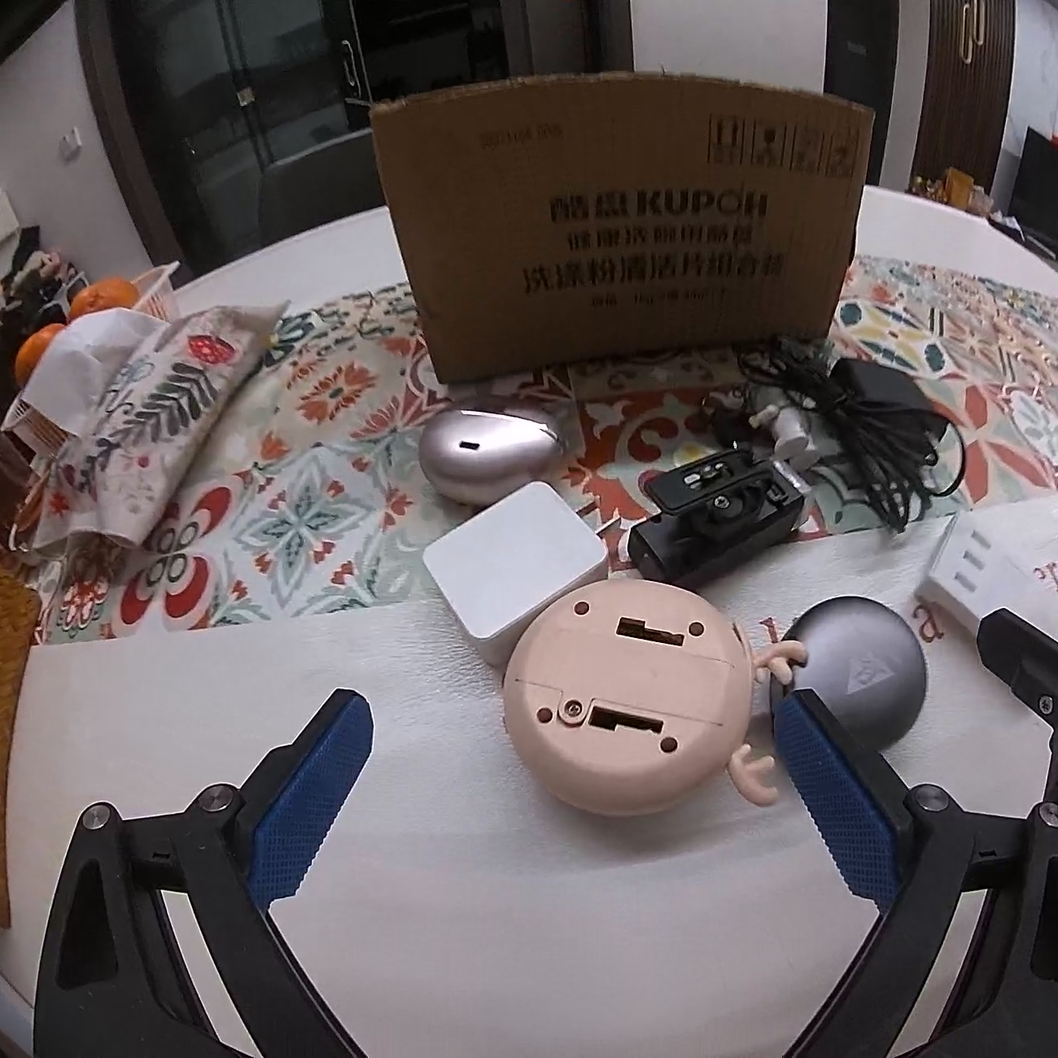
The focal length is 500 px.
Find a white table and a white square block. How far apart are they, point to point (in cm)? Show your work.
White table: pixel (334, 651), depth ≈ 17.4 cm
White square block: pixel (514, 561), depth ≈ 16.3 cm
Difference across the image ≈ 8.0 cm
Depth difference = 17.4 - 16.3 = 1.1 cm
Straight-line distance = √(difference across the image² + depth difference²) = √(8.0² + 1.1²) = 8.1 cm
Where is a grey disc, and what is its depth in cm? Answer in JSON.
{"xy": [863, 666], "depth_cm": 12.9}
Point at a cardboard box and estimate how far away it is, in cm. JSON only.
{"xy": [620, 237], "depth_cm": 18.8}
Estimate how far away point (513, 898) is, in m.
0.125
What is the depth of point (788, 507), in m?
0.170
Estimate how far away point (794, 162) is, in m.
0.158
